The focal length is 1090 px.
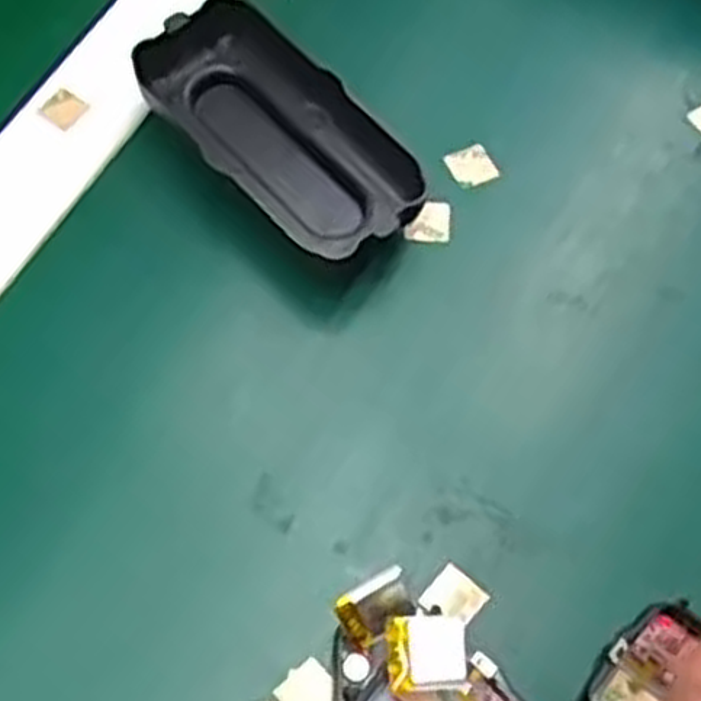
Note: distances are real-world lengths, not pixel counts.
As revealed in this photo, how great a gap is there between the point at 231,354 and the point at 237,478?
4.3cm

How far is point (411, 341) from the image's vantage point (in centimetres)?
36.5

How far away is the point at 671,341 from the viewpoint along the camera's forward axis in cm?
36.9

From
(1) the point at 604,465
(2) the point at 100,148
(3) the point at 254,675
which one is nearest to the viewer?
(3) the point at 254,675

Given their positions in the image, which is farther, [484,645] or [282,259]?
[282,259]

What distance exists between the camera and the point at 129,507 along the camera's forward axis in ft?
1.109

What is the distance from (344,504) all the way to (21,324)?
125 mm

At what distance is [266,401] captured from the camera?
13.88 inches

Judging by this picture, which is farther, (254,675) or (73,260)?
(73,260)

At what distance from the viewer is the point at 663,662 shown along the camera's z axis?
31.3 cm

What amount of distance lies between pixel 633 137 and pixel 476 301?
3.68 inches

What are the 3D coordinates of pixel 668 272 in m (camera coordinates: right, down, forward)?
(0.108, -0.027, 0.383)

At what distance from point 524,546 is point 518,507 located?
1.3 cm

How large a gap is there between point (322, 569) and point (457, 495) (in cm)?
4.8

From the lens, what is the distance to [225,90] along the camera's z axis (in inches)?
15.77

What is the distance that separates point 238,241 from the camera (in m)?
0.379

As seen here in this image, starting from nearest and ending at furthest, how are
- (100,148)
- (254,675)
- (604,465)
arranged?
(254,675), (604,465), (100,148)

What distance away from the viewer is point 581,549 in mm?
335

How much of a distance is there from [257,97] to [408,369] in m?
0.118

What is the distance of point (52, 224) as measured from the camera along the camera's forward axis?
1.235ft

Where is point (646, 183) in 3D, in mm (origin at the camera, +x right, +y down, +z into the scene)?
(105, -60, 400)

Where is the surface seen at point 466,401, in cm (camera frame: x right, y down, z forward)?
(3.7, 1.6, 35.5)
